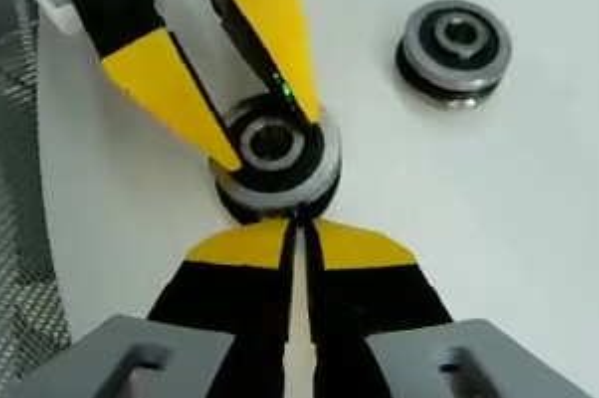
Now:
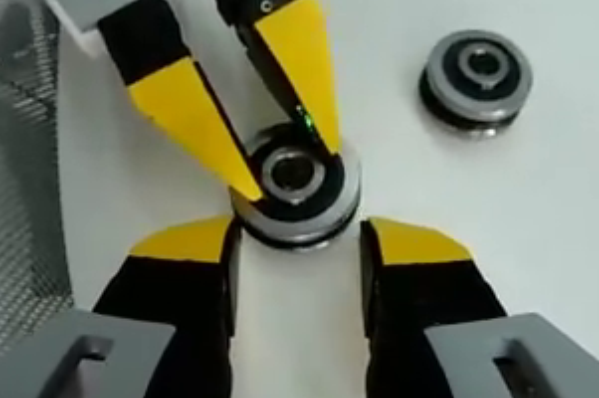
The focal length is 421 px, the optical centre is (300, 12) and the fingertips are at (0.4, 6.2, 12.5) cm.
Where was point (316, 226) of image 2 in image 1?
[296, 197]
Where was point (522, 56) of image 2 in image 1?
[500, 26]
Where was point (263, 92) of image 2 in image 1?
[240, 63]
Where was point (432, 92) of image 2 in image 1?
[409, 62]
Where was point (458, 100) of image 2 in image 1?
[435, 70]
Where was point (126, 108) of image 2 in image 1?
[102, 82]
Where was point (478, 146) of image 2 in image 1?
[456, 116]
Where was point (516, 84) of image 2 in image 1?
[495, 54]
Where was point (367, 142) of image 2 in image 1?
[345, 111]
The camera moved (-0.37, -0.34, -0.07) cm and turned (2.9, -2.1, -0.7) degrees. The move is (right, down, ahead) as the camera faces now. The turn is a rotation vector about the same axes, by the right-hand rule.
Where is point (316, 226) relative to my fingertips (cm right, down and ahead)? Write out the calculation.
Match in image 1: (296, 197)
Lens distortion: too large to triangulate
Depth ~ 11.1 cm
Right of the camera ~ 0.5 cm
Down from the camera ~ 6.2 cm
Offset = (right, down, depth) - fingertips = (0.5, 6.2, 11.1) - (0.4, 6.2, 12.5) = (0.1, 0.0, -1.4) cm
Between the fingers? yes
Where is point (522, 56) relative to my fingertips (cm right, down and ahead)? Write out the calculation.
Match in image 1: (500, 26)
Lens distortion: too large to triangulate
Depth ~ 14.5 cm
Right of the camera ~ 8.5 cm
Down from the camera ~ 1.7 cm
Offset = (right, down, depth) - fingertips = (8.5, 1.7, 14.5) - (0.4, 6.2, 12.5) = (8.1, -4.5, 2.0) cm
Between the fingers? no
